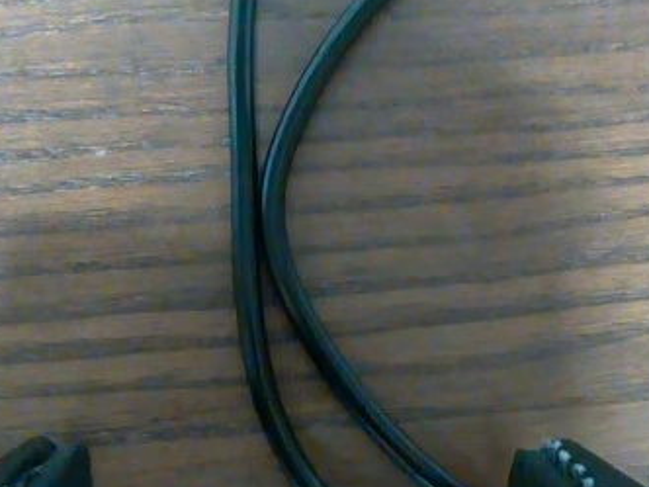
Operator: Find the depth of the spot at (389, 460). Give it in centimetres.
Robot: 10.4 centimeters
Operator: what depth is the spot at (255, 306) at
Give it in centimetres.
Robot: 10.4 centimeters
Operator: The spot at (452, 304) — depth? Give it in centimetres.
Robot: 10.8 centimeters
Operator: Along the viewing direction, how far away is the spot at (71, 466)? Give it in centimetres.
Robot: 9.5 centimeters
